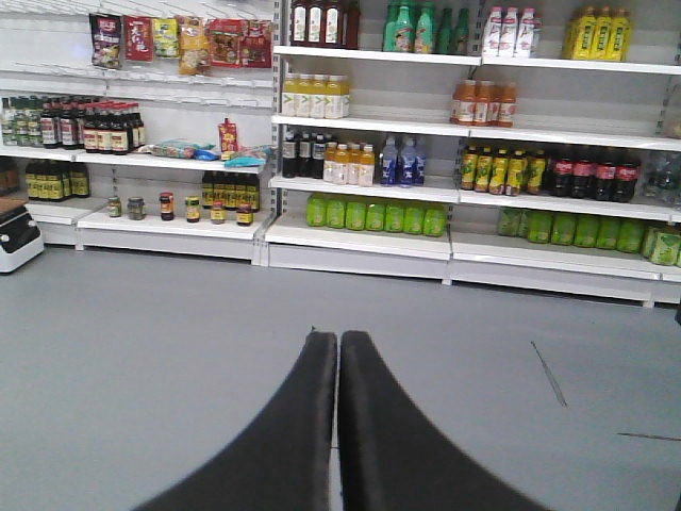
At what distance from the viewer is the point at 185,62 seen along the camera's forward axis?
8.606 feet

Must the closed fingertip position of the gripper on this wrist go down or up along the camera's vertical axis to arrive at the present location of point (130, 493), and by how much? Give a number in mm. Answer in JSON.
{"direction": "down", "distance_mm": 566}

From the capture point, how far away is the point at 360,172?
2432mm

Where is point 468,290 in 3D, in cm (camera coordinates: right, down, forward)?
(59.9, 23.4, 241.5)

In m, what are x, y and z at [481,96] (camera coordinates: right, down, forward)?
(0.641, -0.639, 2.358)

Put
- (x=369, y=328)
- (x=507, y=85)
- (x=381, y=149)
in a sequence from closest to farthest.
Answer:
(x=369, y=328), (x=507, y=85), (x=381, y=149)

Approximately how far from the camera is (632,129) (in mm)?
2476

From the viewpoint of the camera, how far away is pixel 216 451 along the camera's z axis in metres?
1.381

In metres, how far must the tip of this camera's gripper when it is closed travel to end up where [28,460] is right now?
1.518

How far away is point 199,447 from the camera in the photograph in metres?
1.397

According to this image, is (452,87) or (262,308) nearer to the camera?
(262,308)

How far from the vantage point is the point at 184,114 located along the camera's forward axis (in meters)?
2.774

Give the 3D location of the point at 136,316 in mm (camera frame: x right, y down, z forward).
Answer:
(-774, 299, 2038)

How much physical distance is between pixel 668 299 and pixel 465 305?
0.912 meters

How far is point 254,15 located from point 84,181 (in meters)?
1.300

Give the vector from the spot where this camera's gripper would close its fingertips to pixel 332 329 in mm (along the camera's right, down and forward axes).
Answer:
(-21, 316, 1890)

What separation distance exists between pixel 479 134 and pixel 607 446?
4.366 ft

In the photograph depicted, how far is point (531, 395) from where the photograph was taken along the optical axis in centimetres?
169.2

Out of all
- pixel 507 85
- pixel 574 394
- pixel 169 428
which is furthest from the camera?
pixel 507 85

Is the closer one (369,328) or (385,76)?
(369,328)

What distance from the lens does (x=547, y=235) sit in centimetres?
255.7

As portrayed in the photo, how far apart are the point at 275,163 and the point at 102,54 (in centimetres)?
100.1

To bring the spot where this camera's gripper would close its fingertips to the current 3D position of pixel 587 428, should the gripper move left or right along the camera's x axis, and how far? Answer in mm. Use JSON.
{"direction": "right", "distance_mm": 732}

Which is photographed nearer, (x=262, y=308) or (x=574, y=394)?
(x=574, y=394)

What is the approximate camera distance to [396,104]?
2598 millimetres

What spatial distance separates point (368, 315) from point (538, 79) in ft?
4.474

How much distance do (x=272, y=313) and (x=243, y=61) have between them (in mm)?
1288
